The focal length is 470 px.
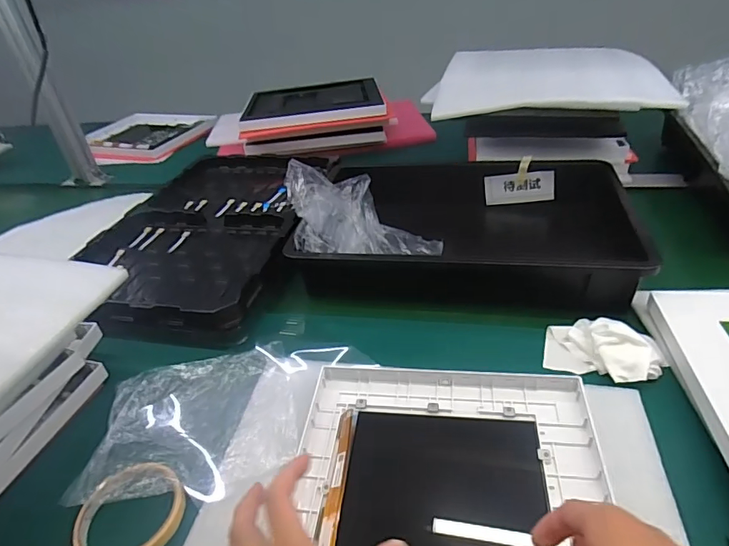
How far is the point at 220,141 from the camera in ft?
3.255

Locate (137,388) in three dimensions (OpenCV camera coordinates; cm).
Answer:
(-24.9, 12.6, 51.4)

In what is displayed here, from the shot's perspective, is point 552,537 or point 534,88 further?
point 534,88

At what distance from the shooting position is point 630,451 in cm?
40.0

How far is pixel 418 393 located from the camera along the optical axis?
46.6 centimetres

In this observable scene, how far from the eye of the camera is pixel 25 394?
1.460ft

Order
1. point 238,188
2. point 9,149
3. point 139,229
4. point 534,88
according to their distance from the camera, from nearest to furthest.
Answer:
point 534,88, point 139,229, point 238,188, point 9,149

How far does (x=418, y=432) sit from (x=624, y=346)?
0.524 metres

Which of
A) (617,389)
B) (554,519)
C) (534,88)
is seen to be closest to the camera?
(554,519)

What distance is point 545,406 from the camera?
0.437 m

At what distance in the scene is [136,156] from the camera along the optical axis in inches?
42.39

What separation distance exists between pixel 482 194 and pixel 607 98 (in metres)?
0.219

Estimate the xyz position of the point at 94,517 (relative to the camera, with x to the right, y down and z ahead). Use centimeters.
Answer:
(-23.6, 21.4, 41.0)

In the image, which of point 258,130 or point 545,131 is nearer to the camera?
point 545,131

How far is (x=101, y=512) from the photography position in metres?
0.414

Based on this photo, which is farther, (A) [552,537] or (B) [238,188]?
(B) [238,188]

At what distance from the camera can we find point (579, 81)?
674mm

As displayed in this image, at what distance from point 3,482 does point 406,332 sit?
461mm

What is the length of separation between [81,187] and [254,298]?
681mm

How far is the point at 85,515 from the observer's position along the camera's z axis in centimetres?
40.0

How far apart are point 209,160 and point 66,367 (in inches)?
22.24

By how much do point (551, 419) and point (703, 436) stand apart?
0.418 ft

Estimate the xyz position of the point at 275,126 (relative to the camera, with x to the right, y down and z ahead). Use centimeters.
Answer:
(-18.0, -29.5, 94.8)
